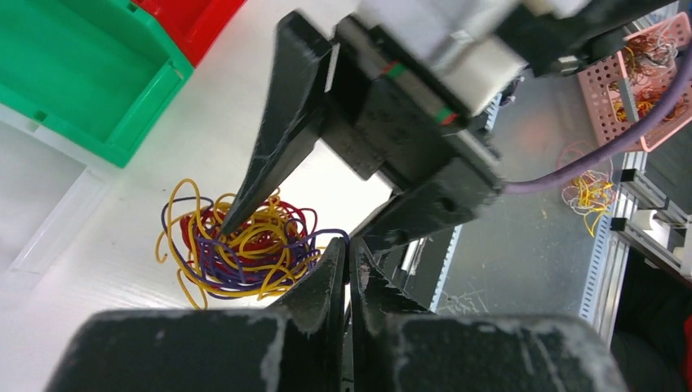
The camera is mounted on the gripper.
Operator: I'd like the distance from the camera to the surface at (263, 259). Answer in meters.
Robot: It's about 0.201 meters away.
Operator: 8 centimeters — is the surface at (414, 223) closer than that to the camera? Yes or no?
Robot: No.
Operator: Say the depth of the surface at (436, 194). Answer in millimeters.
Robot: Looks like 134 millimeters.
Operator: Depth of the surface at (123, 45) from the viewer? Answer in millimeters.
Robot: 348 millimeters from the camera.
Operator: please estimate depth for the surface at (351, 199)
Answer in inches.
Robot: Looks like 18.0 inches.
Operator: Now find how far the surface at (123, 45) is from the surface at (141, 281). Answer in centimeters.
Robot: About 23.6 centimeters.
